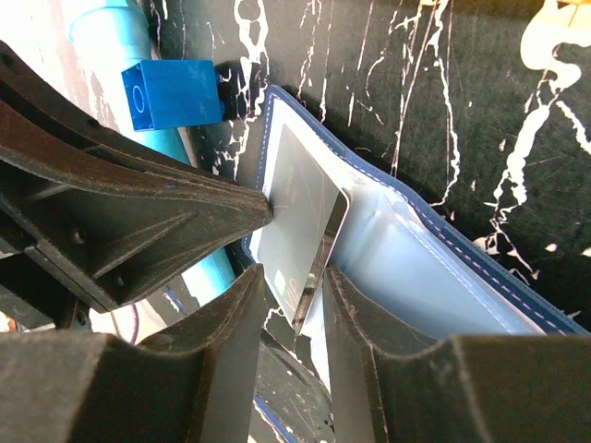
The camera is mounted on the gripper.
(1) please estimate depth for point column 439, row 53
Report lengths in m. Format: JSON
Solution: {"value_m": 0.106}
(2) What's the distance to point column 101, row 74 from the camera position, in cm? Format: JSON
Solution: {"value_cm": 22.4}
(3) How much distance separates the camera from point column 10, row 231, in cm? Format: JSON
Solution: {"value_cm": 11.5}
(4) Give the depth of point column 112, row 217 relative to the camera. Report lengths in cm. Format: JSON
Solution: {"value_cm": 14.0}
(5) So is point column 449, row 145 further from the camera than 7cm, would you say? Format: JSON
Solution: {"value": true}
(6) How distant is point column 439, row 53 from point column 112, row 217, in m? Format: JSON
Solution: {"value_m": 0.128}
